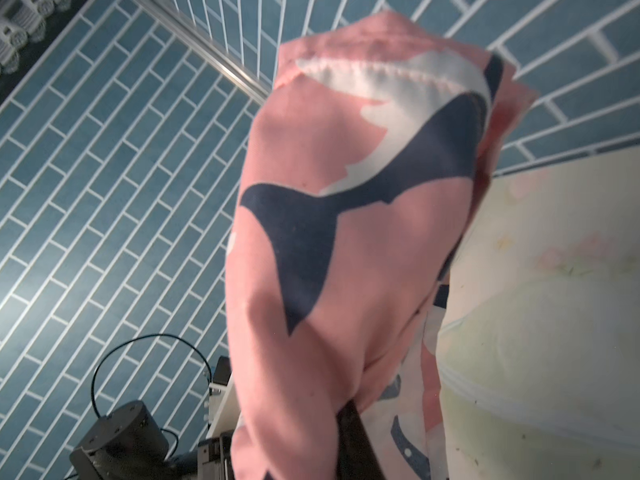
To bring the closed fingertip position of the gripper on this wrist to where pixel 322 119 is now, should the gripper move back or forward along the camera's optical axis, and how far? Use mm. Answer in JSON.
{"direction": "back", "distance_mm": 22}

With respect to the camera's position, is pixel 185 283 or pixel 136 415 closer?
pixel 136 415

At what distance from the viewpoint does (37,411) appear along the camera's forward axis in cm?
54.3

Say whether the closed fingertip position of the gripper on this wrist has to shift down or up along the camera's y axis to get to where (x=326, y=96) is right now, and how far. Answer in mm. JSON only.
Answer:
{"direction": "up", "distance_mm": 88}

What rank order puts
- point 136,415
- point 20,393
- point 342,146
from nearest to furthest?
1. point 342,146
2. point 136,415
3. point 20,393

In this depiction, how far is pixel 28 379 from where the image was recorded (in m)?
0.54

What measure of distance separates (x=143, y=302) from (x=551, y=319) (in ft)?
2.31

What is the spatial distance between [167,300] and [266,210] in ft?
2.12

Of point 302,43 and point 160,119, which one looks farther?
point 160,119

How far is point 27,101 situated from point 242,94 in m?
0.43

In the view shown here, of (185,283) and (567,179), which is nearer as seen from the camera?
(567,179)

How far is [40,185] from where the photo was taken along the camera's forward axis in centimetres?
54.4

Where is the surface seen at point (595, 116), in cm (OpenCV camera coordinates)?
(29.5, -12.4, 30.0)

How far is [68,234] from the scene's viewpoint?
555mm

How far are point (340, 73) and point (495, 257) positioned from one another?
1.219 ft

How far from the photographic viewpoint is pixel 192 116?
0.62 m

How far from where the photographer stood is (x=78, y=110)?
56.2cm

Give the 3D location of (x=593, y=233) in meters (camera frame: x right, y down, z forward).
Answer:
(0.272, -0.006, 0.276)

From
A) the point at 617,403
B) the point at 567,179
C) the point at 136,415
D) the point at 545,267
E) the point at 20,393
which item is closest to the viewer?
the point at 617,403

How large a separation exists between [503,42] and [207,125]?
22.38 inches

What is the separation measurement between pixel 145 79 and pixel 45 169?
0.885 feet

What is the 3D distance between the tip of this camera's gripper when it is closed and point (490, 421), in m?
0.25

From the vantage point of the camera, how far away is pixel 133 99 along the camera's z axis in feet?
1.93

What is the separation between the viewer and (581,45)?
0.843 ft

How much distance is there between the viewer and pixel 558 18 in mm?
249

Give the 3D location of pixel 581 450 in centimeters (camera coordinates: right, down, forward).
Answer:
(18.9, 14.3, 19.7)

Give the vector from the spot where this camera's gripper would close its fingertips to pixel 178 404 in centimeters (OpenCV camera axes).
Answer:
(-33.1, 30.6, 52.0)
